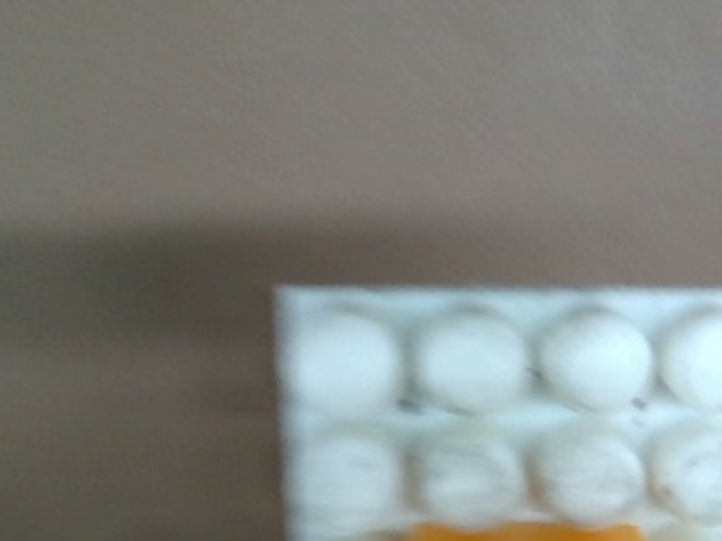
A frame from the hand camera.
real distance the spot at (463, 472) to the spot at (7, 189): 13.1cm.
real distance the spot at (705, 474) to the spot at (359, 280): 10.2cm.
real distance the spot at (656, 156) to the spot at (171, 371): 13.7cm.
